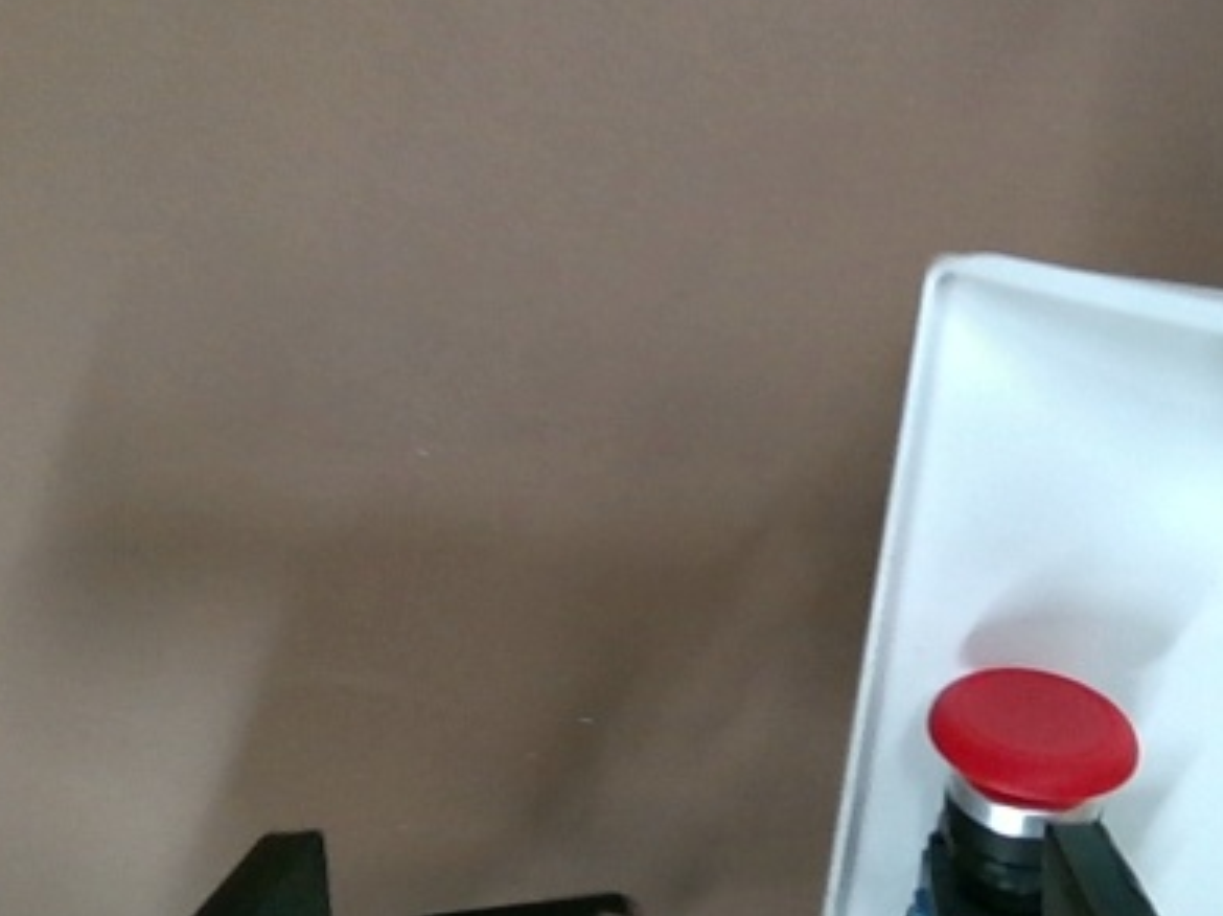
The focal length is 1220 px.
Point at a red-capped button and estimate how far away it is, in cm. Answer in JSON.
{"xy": [1042, 745], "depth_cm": 20.5}
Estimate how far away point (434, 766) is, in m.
0.43
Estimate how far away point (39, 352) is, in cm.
39.7
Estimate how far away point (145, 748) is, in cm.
43.7
